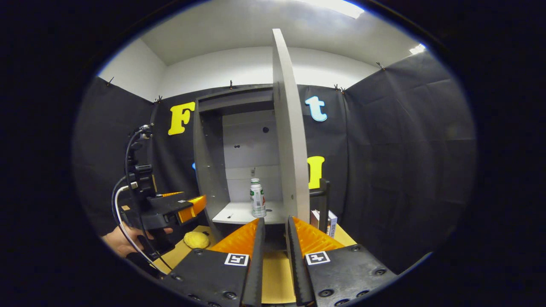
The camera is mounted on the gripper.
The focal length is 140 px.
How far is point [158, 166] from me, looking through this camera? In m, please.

0.93 m

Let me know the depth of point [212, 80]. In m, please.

0.96 m

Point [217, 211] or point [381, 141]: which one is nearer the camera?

point [217, 211]

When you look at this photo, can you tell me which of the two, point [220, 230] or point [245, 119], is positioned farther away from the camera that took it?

point [245, 119]

